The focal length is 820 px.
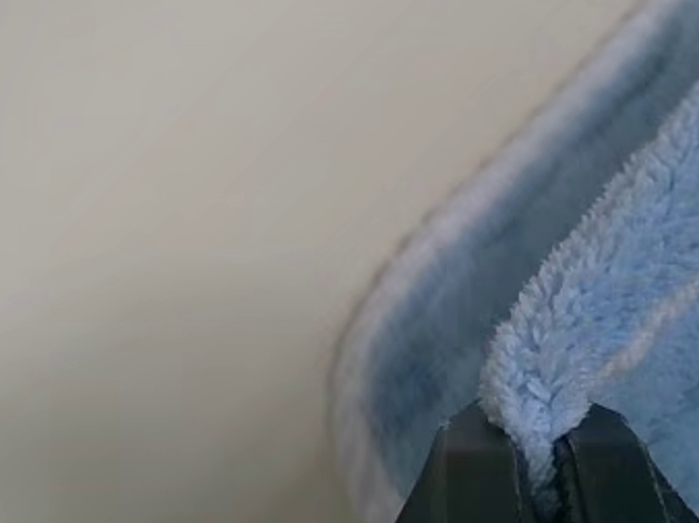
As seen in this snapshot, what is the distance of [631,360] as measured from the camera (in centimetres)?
8.9

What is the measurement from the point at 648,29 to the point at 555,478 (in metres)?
0.100

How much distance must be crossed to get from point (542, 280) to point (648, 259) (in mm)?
13

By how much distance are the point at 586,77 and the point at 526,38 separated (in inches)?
0.76

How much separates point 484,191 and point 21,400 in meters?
0.092

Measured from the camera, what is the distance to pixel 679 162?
0.095m

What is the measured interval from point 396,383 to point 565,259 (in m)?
0.039

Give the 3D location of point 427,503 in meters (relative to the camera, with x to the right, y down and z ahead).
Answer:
(0.007, 0.021, 0.070)

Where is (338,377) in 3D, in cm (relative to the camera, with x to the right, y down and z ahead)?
(-0.2, 1.9, 13.1)

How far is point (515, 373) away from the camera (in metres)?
0.081

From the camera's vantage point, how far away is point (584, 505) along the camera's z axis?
0.222 ft

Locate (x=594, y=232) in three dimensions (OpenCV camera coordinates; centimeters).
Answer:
(2.7, -0.3, 9.0)

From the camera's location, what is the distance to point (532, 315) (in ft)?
0.278

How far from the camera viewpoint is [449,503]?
2.73 inches

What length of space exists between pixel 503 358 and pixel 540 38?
0.312 ft

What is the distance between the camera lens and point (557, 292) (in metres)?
0.086

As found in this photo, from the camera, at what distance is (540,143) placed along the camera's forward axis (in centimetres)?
14.0

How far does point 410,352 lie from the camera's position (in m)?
0.120
